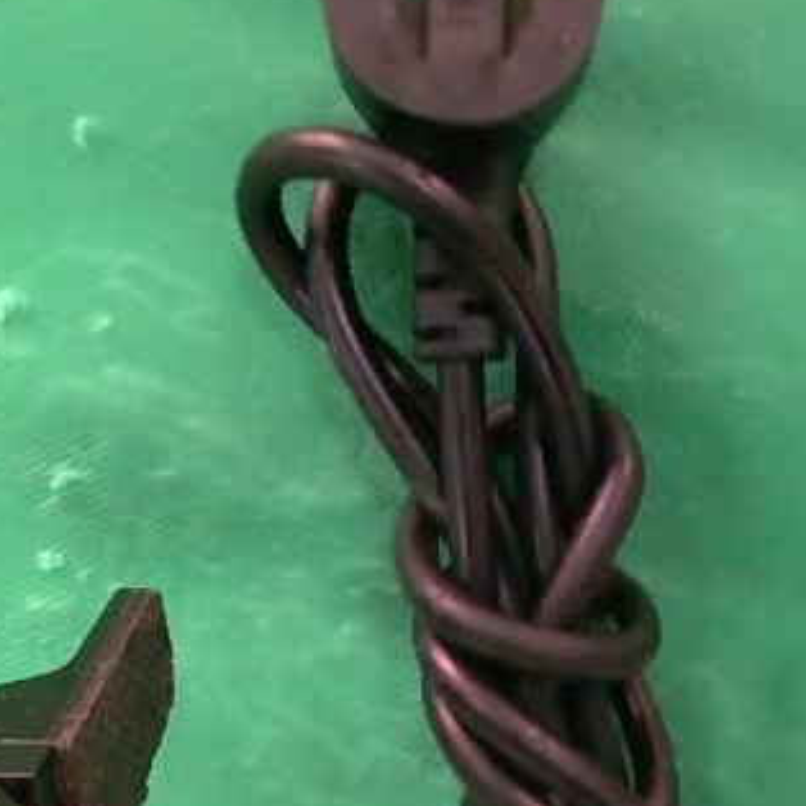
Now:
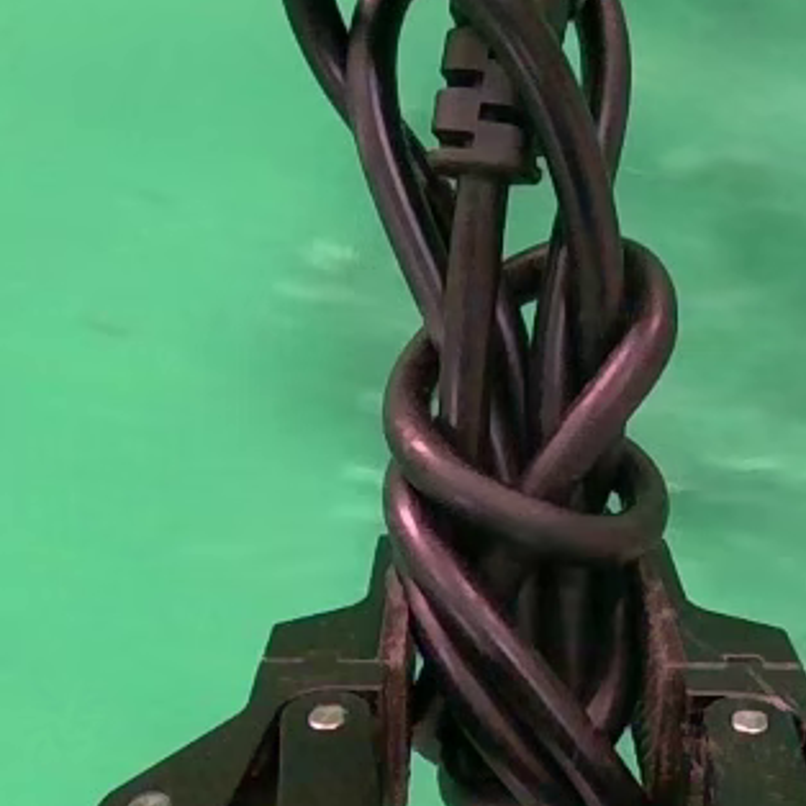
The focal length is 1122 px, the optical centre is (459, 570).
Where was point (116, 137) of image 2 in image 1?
out of view
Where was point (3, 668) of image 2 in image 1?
out of view
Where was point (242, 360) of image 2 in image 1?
out of view
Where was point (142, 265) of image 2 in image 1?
out of view
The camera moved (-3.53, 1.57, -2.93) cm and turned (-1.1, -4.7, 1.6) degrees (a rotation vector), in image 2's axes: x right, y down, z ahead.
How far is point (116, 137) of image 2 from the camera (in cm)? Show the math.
Match in image 1: out of view, so can't triangulate
Estimated depth: about 21.8 cm
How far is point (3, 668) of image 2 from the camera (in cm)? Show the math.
Match in image 1: out of view, so can't triangulate
Estimated depth: about 24.9 cm
